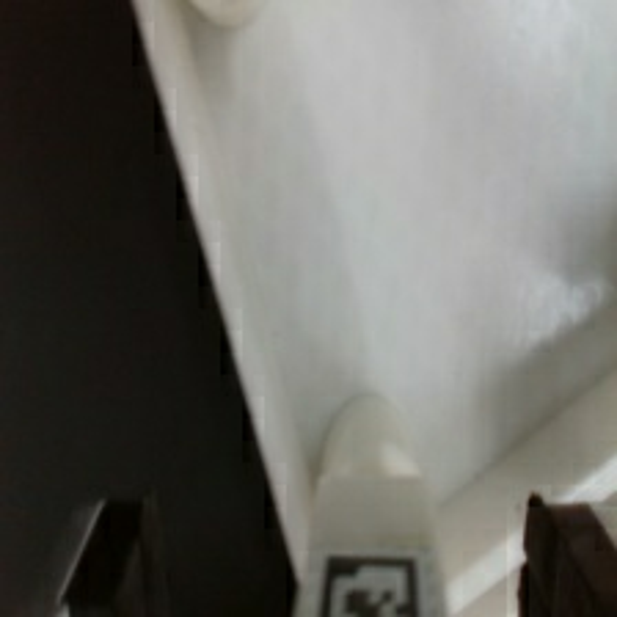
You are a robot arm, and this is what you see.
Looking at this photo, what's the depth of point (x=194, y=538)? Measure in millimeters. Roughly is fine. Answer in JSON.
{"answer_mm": 163}

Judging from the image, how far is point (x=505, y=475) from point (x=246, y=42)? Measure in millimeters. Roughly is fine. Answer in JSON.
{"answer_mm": 128}

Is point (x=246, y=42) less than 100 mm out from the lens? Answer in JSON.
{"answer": false}

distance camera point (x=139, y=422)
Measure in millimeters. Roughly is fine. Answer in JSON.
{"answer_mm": 157}

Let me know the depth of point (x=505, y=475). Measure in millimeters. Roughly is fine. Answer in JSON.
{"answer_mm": 164}

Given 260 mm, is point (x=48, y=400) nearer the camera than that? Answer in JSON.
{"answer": true}

